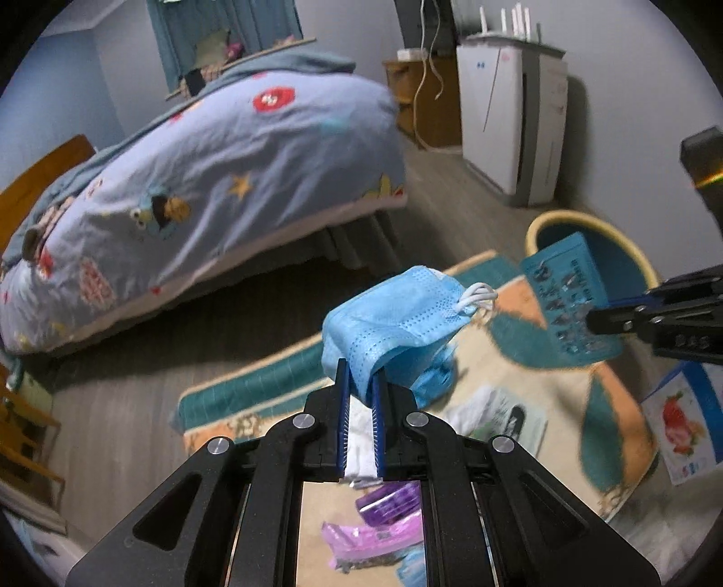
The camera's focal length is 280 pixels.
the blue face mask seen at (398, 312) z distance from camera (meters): 0.13
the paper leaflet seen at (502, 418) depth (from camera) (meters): 0.22
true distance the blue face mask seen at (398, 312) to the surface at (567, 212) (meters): 0.47
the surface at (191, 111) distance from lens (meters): 0.43
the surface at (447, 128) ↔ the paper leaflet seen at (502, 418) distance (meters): 1.41
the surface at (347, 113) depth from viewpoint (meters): 0.36
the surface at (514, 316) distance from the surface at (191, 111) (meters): 0.73
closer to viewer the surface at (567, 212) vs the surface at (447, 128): surface at (567, 212)
